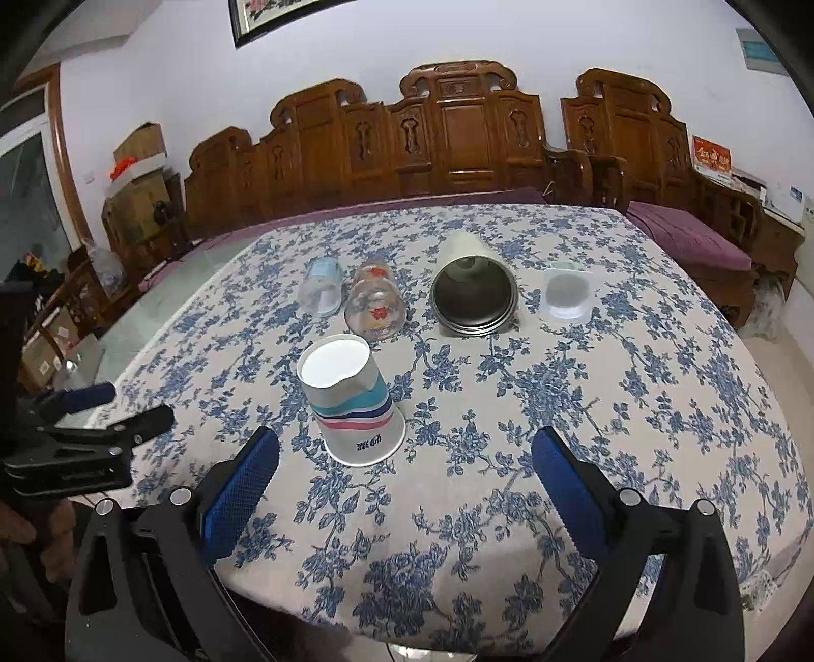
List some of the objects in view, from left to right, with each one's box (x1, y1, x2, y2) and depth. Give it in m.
blue floral tablecloth: [91, 205, 812, 651]; 0.175 m
carved wooden sofa: [185, 61, 594, 237]; 1.132 m
carved wooden armchair: [185, 127, 263, 238]; 1.513 m
clear plastic cup: [298, 256, 342, 316]; 0.399 m
clear plastic cup: [344, 260, 406, 342]; 0.377 m
carved wooden armchair: [387, 60, 593, 205]; 1.130 m
white plastic container: [540, 261, 597, 324]; 0.310 m

